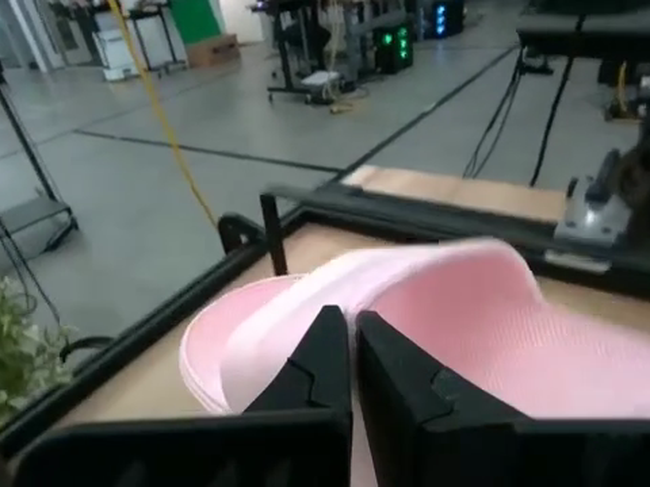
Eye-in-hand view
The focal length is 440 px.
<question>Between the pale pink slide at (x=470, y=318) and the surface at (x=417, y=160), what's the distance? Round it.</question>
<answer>I'd say 2.7 m.</answer>
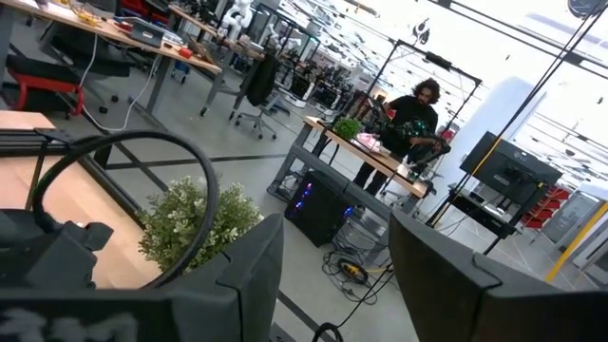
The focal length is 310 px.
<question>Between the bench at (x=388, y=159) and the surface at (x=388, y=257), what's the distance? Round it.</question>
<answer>I'd say 0.9 m.</answer>
